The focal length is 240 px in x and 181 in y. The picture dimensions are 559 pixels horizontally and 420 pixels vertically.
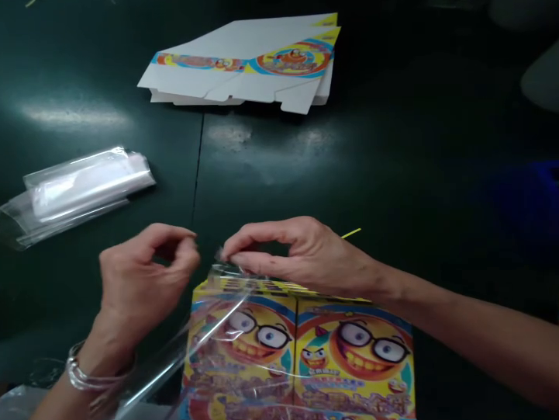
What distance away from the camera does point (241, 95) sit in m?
0.458

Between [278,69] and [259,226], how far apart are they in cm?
46.6

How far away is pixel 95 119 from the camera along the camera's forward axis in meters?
0.436

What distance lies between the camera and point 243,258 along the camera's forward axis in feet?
0.623

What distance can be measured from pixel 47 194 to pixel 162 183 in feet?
0.714

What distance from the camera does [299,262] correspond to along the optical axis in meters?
0.181

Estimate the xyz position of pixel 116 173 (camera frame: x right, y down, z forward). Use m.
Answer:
(-0.288, -0.089, 0.381)

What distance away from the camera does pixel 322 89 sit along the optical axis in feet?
1.584

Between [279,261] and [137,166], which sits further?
[137,166]

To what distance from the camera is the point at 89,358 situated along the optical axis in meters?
0.148

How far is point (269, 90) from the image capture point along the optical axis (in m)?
0.463

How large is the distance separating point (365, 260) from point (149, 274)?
0.152m

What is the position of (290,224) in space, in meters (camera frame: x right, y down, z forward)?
(0.007, 0.014, 0.185)

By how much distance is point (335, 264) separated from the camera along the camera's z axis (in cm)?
17.9

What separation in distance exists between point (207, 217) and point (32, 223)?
33.5 cm

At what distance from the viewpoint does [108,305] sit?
15.2 cm

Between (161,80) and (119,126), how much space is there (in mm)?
145

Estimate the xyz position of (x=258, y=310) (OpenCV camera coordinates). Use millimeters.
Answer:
(-19, 128, 233)

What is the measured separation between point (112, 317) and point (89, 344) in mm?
41
